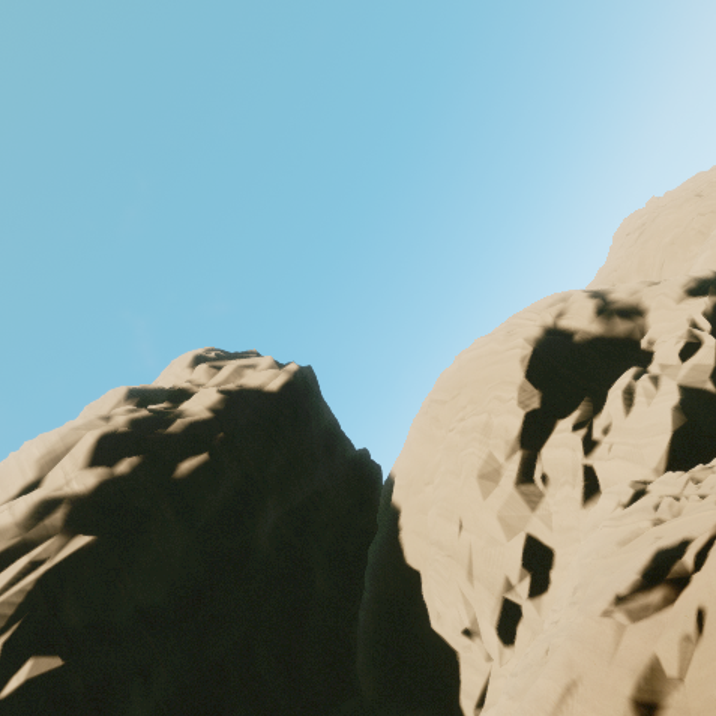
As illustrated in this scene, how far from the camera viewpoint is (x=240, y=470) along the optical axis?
91.7 feet

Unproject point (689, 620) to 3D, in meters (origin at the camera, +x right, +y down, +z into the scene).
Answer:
(5.88, 4.67, 8.24)

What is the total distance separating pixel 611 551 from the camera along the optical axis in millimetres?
11171

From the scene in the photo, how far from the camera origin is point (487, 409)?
1873cm

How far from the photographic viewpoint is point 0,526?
70.9 feet

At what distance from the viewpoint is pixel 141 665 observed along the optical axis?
1848 centimetres

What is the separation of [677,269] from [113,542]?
40.7m

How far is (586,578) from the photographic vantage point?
11219 millimetres

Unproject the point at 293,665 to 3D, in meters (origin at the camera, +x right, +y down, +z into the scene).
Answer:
(-2.82, 13.59, 20.90)

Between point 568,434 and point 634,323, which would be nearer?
point 568,434

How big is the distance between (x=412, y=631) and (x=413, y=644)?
1.63 ft

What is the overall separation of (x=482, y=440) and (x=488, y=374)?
3.41 meters

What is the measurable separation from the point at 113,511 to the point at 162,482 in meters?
2.94

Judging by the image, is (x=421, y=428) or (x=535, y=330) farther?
(x=421, y=428)

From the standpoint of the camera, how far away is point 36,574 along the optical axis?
19418mm

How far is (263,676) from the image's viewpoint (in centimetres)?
2025

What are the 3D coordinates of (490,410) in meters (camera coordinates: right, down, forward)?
(5.17, 2.10, 18.56)

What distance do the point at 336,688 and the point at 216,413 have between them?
17349mm

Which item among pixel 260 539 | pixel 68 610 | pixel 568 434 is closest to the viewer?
pixel 568 434

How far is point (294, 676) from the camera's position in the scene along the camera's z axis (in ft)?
67.3

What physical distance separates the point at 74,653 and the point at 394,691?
1196 cm

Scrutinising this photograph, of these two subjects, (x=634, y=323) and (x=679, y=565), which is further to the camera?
(x=634, y=323)

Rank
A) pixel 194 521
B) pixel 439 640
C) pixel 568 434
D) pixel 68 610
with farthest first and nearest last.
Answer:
1. pixel 194 521
2. pixel 68 610
3. pixel 439 640
4. pixel 568 434
